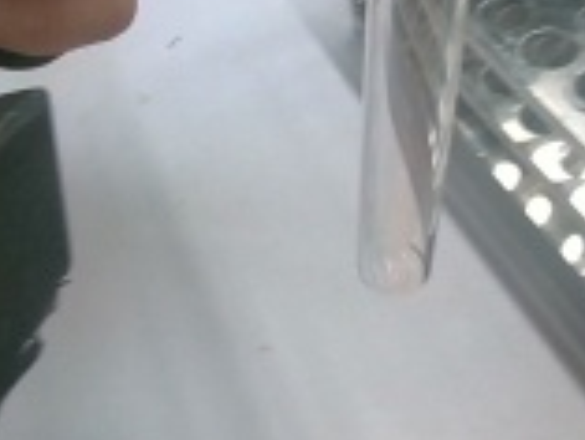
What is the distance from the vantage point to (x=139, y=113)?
0.371 meters

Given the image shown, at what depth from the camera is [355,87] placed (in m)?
0.357

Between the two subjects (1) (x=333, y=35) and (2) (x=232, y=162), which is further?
(1) (x=333, y=35)

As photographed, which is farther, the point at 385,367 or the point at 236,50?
the point at 236,50

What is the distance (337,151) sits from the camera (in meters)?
0.335

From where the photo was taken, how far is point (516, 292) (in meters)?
0.279

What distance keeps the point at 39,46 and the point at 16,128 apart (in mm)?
101

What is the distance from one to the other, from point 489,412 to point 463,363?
1.8cm

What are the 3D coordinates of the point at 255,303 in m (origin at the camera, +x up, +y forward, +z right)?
(-0.029, 0.298, -0.013)

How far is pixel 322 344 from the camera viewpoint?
0.925 feet

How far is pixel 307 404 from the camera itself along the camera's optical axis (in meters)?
0.270

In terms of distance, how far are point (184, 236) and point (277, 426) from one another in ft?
0.293

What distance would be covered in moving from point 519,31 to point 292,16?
0.165m

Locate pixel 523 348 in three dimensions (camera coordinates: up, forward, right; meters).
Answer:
(-0.042, 0.266, 0.076)

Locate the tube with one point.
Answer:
[408,124]

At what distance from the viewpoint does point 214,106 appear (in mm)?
365

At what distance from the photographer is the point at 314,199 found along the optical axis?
321mm

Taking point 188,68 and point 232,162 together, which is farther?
point 188,68
